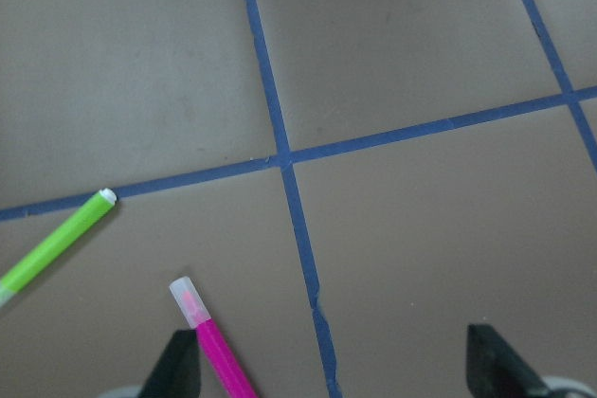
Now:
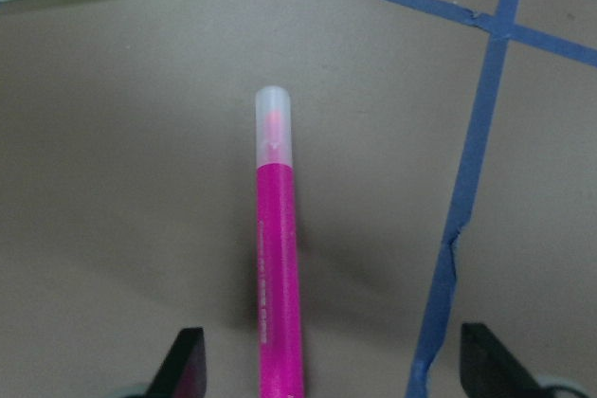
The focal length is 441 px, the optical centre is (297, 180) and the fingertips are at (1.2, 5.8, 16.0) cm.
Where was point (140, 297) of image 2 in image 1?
out of view
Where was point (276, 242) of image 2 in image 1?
[225, 371]
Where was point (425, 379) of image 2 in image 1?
[336, 387]
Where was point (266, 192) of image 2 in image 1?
[205, 344]
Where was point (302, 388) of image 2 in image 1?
out of view
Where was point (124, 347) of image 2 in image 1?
out of view
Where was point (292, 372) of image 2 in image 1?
out of view
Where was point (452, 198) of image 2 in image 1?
[305, 279]
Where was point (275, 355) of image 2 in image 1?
out of view
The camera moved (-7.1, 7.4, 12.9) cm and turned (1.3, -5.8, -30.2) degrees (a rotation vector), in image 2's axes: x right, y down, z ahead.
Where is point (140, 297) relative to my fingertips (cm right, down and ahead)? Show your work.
Same point in image 1: out of view, so can't triangulate
Estimated depth ≈ 17.7 cm
Right of the camera = (x - centre x) * depth / focal length = (140 - 297) * 17.7 / 441 = -6.3 cm
Down from the camera = (y - centre y) * depth / focal length = (297 - 180) * 17.7 / 441 = 4.7 cm
Offset = (right, down, depth) - fingertips = (-6.3, 4.7, 17.7) - (1.2, 5.8, 16.0) = (-7.5, -1.1, 1.7) cm
Would the fingertips close on that exact spot? no
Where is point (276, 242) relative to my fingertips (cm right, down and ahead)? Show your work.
Same point in image 1: (225, 371)
Lens distortion: small
Corrected for the turn = (225, 371) rotated by (-1.3, 5.8, 30.2) degrees = (181, 328)
Shift in x = 181 - 276 = -95 px
Pixels from centre = 181 - 297 = -116 px
Depth = (focal length * move right - pixels from centre * move ahead) / shift = (441 * (-7.1) - (-116) * 12.9) / (-95) = (-3131.1 - (-1496.4)) / (-95) = -1634.7 / (-95) = 17.2 cm
Right of the camera = (x - centre x) * depth / focal length = (276 - 297) * 17.2 / 441 = -0.8 cm
Down from the camera = (y - centre y) * depth / focal length = (242 - 180) * 17.2 / 441 = 2.4 cm
Offset = (right, down, depth) - fingertips = (-0.8, 2.4, 17.2) - (1.2, 5.8, 16.0) = (-2.0, -3.4, 1.2) cm
Would the fingertips close on that exact spot? no
